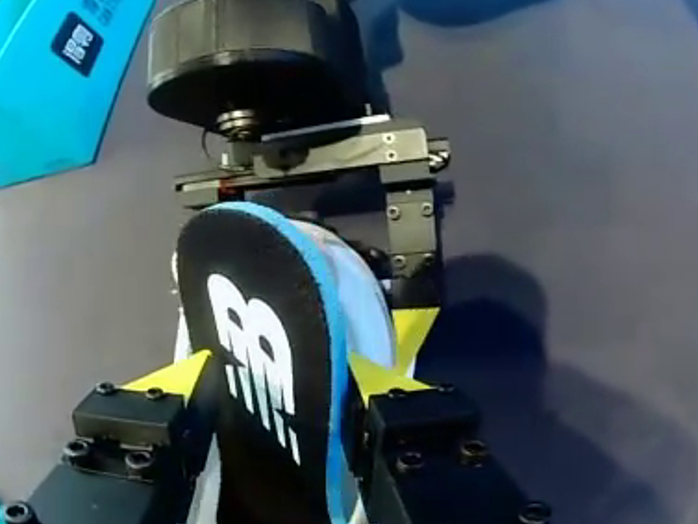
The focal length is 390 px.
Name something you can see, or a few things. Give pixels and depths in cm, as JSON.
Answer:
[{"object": "insole", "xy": [265, 437], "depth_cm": 10.3}]

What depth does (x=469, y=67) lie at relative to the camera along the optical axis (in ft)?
0.762

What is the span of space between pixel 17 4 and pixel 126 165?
1.586 ft

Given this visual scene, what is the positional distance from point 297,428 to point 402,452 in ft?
0.110

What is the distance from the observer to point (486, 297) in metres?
0.200

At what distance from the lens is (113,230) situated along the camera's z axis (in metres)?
0.282

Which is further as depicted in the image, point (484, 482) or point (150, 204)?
point (150, 204)

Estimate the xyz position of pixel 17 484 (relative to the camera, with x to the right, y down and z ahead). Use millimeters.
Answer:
(-315, 253, 245)

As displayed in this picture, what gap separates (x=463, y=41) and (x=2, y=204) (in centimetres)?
55.3

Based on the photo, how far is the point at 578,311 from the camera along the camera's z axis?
0.602 ft

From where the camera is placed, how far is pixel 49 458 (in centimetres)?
24.3

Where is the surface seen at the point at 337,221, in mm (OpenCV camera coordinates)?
(-7, -24, 232)

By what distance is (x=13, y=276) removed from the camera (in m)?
0.313

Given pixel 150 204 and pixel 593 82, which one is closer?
pixel 593 82

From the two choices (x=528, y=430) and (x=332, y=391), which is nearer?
(x=332, y=391)

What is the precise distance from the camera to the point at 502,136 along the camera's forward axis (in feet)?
0.710

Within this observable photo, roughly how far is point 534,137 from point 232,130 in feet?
0.585

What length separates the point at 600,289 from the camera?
0.598 feet
